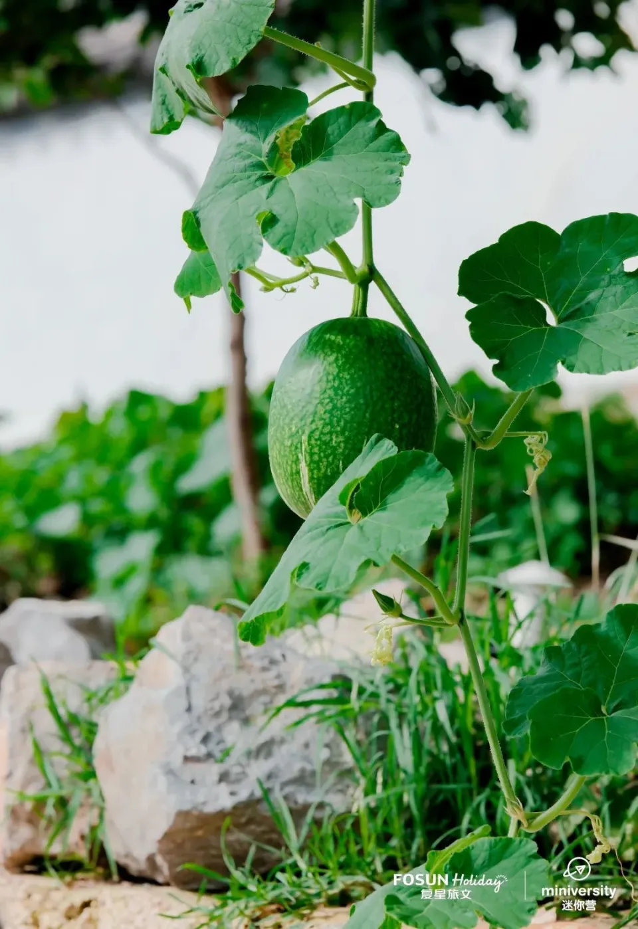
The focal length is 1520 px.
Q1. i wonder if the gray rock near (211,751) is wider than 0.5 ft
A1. Yes.

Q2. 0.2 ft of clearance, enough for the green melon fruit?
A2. No.

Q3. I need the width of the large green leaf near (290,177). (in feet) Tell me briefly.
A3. Best guess: 0.6 ft.

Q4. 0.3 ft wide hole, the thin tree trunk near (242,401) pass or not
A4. Yes.

